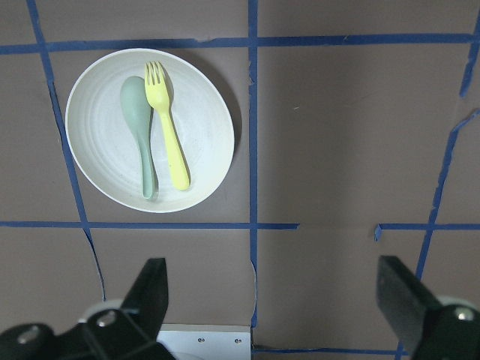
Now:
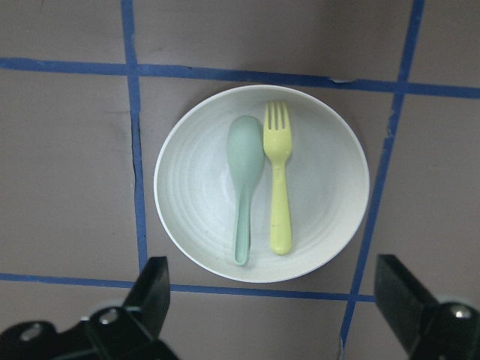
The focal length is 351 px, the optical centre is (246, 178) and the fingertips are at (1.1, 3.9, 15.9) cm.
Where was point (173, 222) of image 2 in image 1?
[90, 167]
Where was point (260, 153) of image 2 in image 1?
[146, 105]
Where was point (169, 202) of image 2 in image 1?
[84, 151]
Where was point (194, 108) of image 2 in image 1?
[85, 71]
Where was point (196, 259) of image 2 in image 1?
[114, 198]
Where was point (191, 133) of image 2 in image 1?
[92, 93]
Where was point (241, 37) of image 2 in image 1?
[118, 13]
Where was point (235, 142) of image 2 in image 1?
[125, 97]
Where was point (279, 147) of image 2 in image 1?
[159, 98]
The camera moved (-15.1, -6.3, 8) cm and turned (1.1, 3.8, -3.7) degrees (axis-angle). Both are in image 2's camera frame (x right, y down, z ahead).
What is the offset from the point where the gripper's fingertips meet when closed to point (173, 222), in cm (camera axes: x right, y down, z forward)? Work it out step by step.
In image 1: (90, 167)
Lens distortion: small
Without the rotation = (90, 167) rotated by (-1.1, -3.8, 3.7) degrees = (62, 162)
Disparity in x = 62 - 173 = -111 px
Pixels from centre = 62 - 246 = -184 px
Depth = (focal length * move right - pixels from centre * move ahead) / disparity = (351 * (-15.1) - (-184) * 8) / (-111) = (-5300.1 - (-1472)) / (-111) = -3828.1 / (-111) = 34.5 cm
Right of the camera = (x - centre x) * depth / focal length = (173 - 246) * 34.5 / 351 = -7.2 cm
Down from the camera = (y - centre y) * depth / focal length = (222 - 178) * 34.5 / 351 = 4.3 cm
Offset = (right, down, depth) - fingertips = (-7.2, 4.3, 34.5) - (1.1, 3.9, 15.9) = (-8.3, 0.4, 18.6) cm
If I closed now, would that point be between the fingertips? no
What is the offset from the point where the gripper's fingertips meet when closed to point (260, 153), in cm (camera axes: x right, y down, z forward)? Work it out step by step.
In image 1: (146, 105)
Lens distortion: small
Without the rotation = (146, 105) rotated by (-1.1, -3.8, 3.7) degrees = (126, 103)
Disparity in x = 126 - 260 = -134 px
Pixels from centre = 126 - 246 = -120 px
Depth = (focal length * move right - pixels from centre * move ahead) / disparity = (351 * (-15.1) - (-120) * 8) / (-134) = (-5300.1 - (-960)) / (-134) = -4340.1 / (-134) = 32.4 cm
Right of the camera = (x - centre x) * depth / focal length = (260 - 246) * 32.4 / 351 = 1.3 cm
Down from the camera = (y - centre y) * depth / focal length = (153 - 178) * 32.4 / 351 = -2.3 cm
Offset = (right, down, depth) - fingertips = (1.3, -2.3, 32.4) - (1.1, 3.9, 15.9) = (0.2, -6.2, 16.5) cm
If I closed now, would that point be between the fingertips? no
